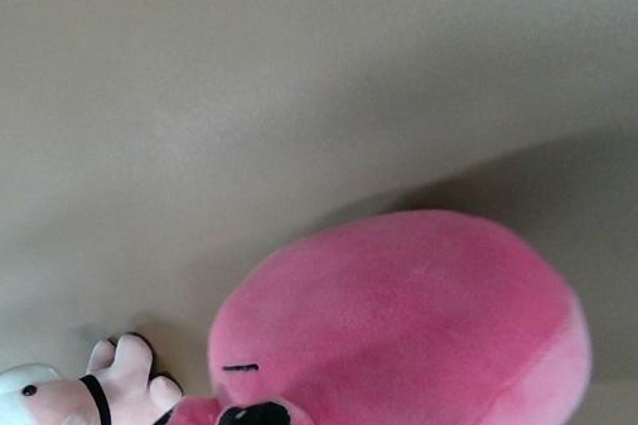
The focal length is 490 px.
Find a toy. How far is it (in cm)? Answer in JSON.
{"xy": [414, 346], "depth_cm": 19.5}
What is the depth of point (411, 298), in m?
0.212
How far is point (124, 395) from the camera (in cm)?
48.0
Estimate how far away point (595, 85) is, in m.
0.239
